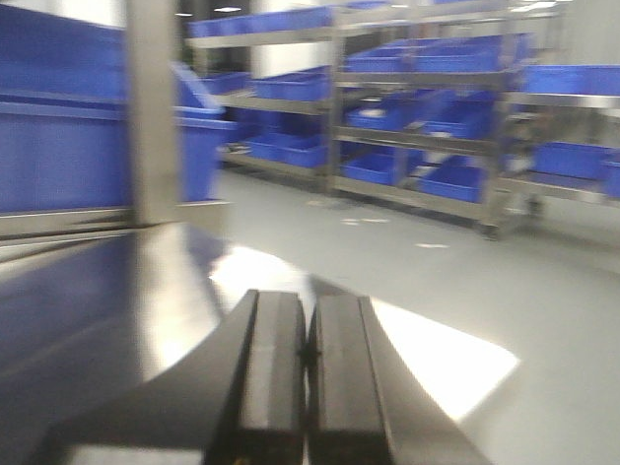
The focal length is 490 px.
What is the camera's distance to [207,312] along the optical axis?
47.4cm

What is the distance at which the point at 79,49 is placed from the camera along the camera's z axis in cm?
98.6

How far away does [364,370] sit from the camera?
0.289 feet

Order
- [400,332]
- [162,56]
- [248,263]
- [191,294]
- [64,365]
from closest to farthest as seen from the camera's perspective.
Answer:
[64,365] → [400,332] → [191,294] → [248,263] → [162,56]

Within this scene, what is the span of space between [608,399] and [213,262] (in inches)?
55.35

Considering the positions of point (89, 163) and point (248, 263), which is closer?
point (248, 263)

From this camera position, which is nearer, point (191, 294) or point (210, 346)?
point (210, 346)

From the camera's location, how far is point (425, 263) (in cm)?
238.5

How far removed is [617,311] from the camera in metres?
1.93

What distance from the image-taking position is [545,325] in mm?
1857

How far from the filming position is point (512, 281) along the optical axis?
219.2 cm

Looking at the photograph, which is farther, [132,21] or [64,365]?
[132,21]

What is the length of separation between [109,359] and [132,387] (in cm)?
4.5

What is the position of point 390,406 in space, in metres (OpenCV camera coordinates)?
(0.013, 0.027, 0.078)

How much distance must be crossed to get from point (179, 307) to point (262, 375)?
1.365 feet

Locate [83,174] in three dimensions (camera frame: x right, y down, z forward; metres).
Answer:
(-0.336, -0.086, 0.714)

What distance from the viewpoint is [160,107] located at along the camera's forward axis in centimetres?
70.1

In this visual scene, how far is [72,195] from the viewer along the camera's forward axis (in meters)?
0.72

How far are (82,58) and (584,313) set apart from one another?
1.91 meters

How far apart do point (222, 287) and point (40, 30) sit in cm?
75.0

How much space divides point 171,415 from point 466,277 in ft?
7.51

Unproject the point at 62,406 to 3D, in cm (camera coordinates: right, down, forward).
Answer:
(-17.5, 12.3, 34.9)

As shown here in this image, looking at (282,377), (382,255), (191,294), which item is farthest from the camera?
(382,255)
